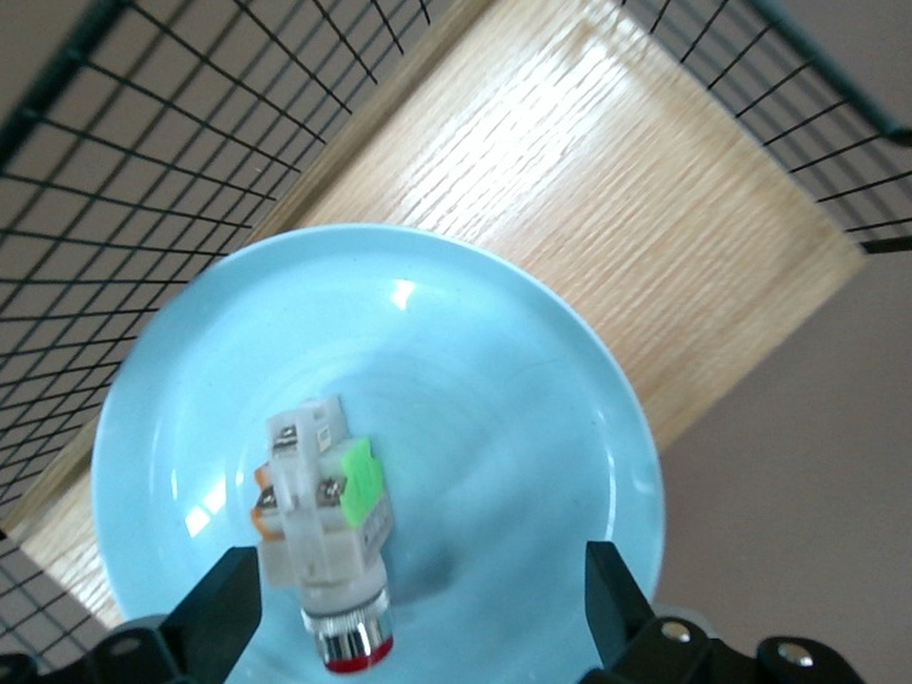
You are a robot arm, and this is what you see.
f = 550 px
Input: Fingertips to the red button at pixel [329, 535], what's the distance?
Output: The fingertips are 2.9 cm from the red button at pixel [329, 535].
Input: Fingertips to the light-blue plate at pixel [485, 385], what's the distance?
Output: The fingertips are 5.6 cm from the light-blue plate at pixel [485, 385].
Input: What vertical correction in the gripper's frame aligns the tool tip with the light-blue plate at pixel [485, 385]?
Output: For the arm to point straight at the light-blue plate at pixel [485, 385], its up/down shift in the end effector's frame is 4.9 cm up.
